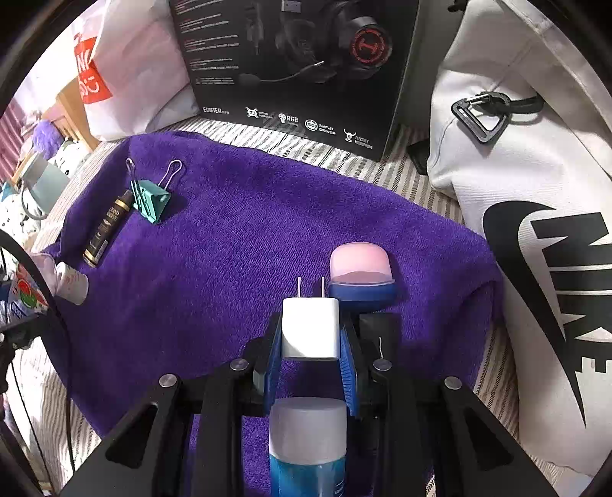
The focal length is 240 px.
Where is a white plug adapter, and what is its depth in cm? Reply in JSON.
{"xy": [311, 320], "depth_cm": 10.5}
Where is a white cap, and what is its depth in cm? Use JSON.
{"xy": [306, 427], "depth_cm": 7.7}
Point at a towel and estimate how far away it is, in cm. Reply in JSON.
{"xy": [181, 290], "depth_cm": 13.6}
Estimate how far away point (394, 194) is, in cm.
12.4
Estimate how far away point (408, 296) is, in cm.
13.1
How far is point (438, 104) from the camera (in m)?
0.12
